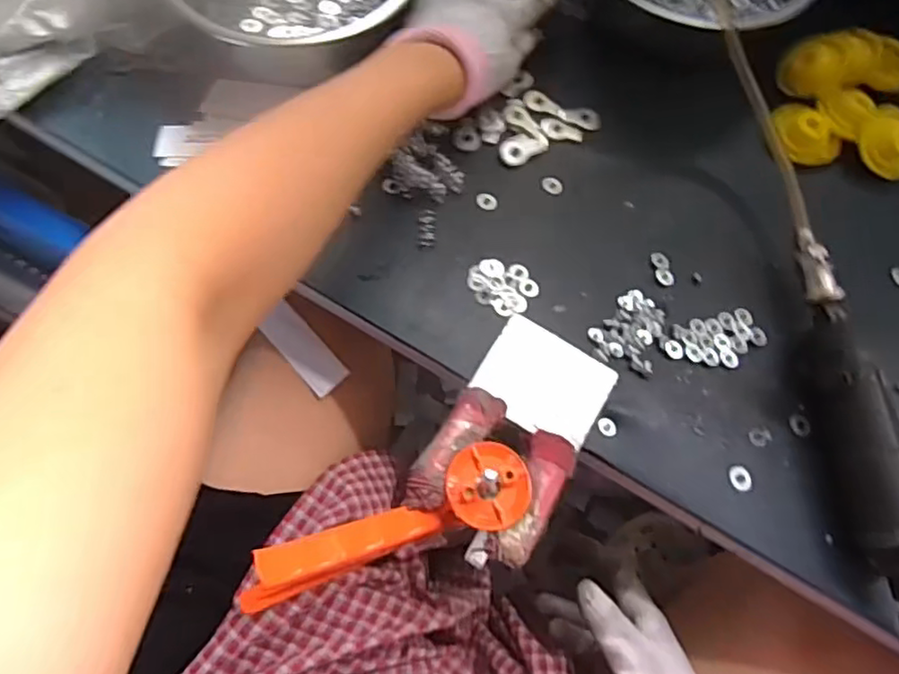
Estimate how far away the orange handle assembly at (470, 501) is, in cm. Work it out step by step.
Opposite edges: (252, 567), (529, 474)
Physical size ≈ 14.6 cm
Apparent size = √((529 - 252)² + (567 - 474)²) = 292 px
Focal length ≈ 640 px
Depth = focal length · physical size / apparent size = 640 · 14.6 / 292 = 32.0 cm
